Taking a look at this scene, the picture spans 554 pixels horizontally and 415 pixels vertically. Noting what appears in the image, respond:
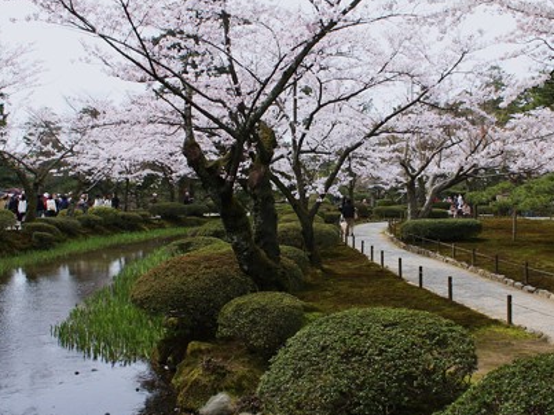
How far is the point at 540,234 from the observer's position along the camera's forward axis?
23944mm

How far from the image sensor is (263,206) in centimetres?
1108

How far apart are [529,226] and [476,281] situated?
18.1 meters

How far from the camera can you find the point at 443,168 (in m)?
25.9

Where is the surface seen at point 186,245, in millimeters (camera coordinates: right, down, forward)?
(-2114, 881, 14911)

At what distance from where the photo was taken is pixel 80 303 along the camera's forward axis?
12.4m

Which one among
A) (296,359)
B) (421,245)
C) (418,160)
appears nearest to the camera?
(296,359)

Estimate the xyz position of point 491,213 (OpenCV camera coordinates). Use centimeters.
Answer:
(1488, 43, 4309)

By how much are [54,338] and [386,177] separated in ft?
86.8

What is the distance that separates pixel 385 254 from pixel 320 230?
202 centimetres

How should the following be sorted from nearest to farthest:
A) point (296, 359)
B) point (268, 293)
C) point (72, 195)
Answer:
point (296, 359)
point (268, 293)
point (72, 195)

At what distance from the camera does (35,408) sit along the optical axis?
698 cm

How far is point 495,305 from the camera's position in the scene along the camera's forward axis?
10047 millimetres

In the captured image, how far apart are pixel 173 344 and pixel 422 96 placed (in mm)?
8274

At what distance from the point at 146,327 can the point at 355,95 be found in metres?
7.02

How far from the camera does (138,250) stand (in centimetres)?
2268

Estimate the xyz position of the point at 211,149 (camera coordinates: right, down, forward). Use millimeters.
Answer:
(-2022, -1804, 19511)

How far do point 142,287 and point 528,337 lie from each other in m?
5.10

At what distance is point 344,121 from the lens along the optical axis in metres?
16.4

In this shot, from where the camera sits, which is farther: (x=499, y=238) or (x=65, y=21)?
(x=499, y=238)

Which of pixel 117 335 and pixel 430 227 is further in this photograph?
pixel 430 227

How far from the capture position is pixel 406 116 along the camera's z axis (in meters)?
16.9

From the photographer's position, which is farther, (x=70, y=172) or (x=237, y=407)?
(x=70, y=172)
